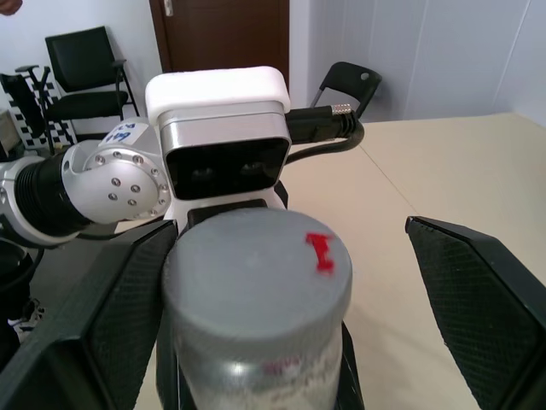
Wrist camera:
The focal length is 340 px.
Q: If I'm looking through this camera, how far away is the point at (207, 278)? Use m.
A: The point at (207, 278) sits about 0.077 metres away.
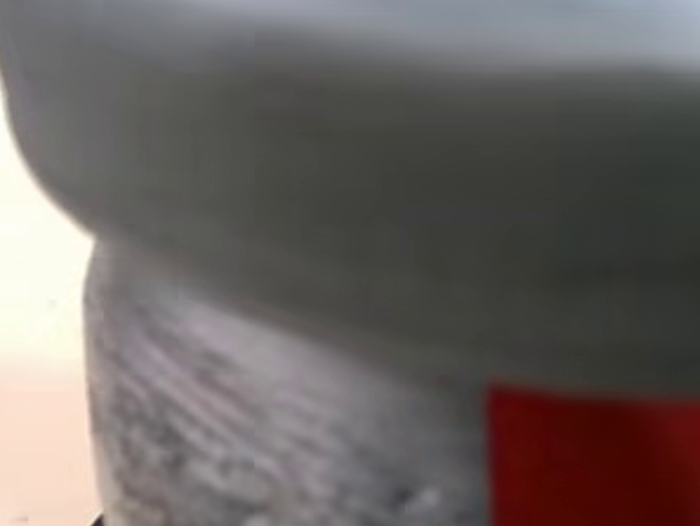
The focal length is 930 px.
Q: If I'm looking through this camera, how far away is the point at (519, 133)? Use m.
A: The point at (519, 133) sits about 0.071 metres away.
